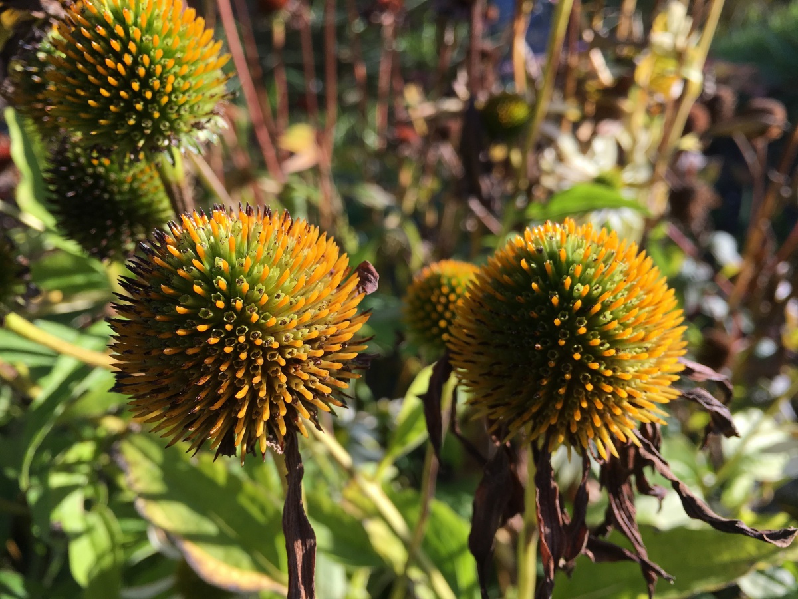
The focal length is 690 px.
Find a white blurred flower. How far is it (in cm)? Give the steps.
Position in the image: (604, 169)
Edge pixels: (555, 140), (643, 200)
Size in pixels = √((643 − 555)² + (200 − 140)²) = 107 px
True size ≈ 3.9 cm
Depth = focal length × true size / size in pixels = 690 × 3.9 / 107 = 25.1 cm
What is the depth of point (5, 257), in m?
0.16
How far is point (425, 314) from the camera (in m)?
0.16
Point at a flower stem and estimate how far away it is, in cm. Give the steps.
Position in the image: (175, 180)
Edge pixels: (167, 152), (184, 211)
Size in pixels = √((184 − 167)² + (211 − 152)²) = 61 px
True size ≈ 1.2 cm
Depth = focal length × true size / size in pixels = 690 × 1.2 / 61 = 13.6 cm
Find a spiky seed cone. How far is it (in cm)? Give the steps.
Position in the image: (236, 329)
Edge pixels: (131, 403), (344, 255)
Size in pixels = √((344 − 131)² + (403 − 255)²) = 259 px
True size ≈ 4.3 cm
Depth = focal length × true size / size in pixels = 690 × 4.3 / 259 = 11.5 cm
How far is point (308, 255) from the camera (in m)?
0.12
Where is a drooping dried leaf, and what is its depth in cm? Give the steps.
Position in the image: (435, 402)
Edge pixels: (435, 454), (443, 354)
Size in pixels = √((443 − 435)² + (454 − 354)²) = 100 px
True size ≈ 1.9 cm
Depth = focal length × true size / size in pixels = 690 × 1.9 / 100 = 13.1 cm
